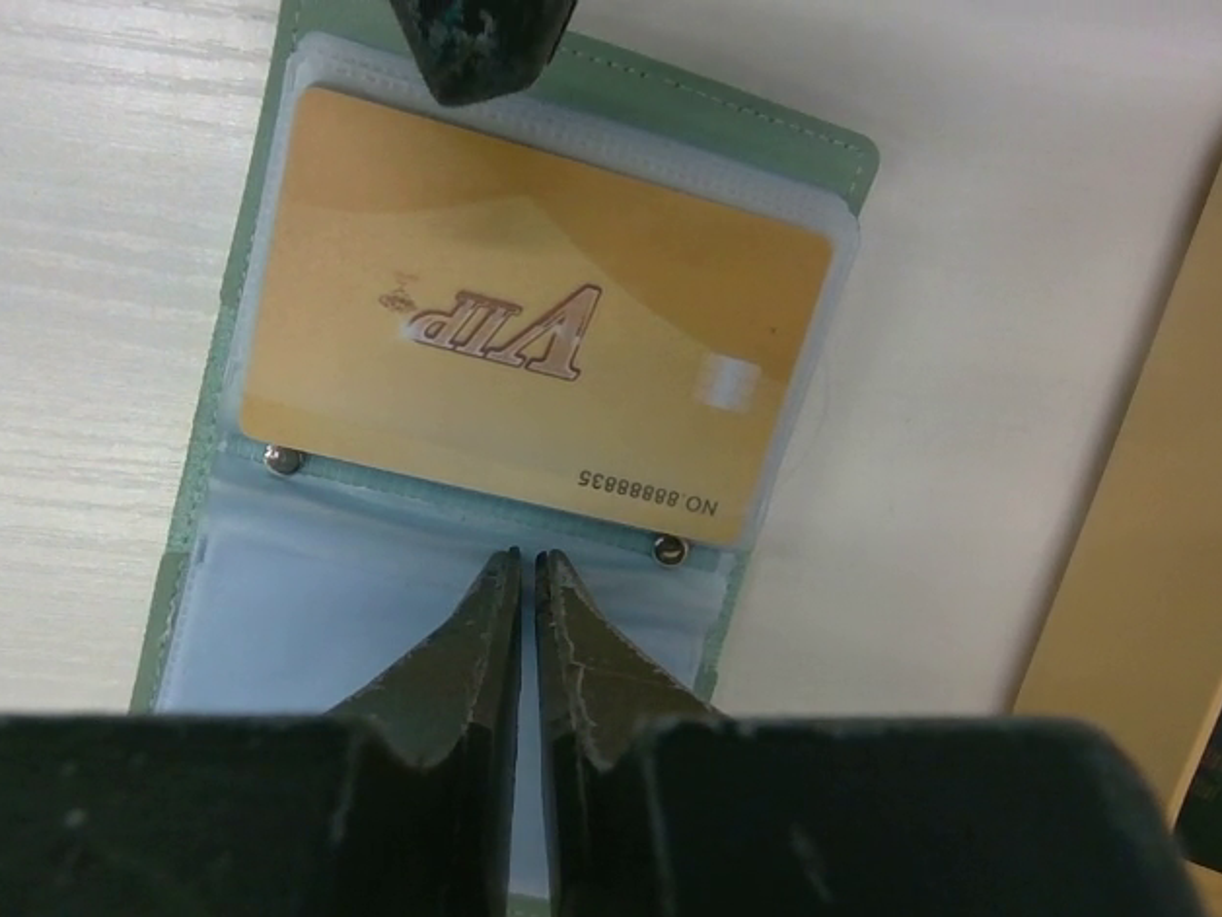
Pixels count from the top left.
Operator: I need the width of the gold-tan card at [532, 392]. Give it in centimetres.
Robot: 5.3 cm.
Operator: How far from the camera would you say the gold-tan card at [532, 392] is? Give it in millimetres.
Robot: 135 mm.
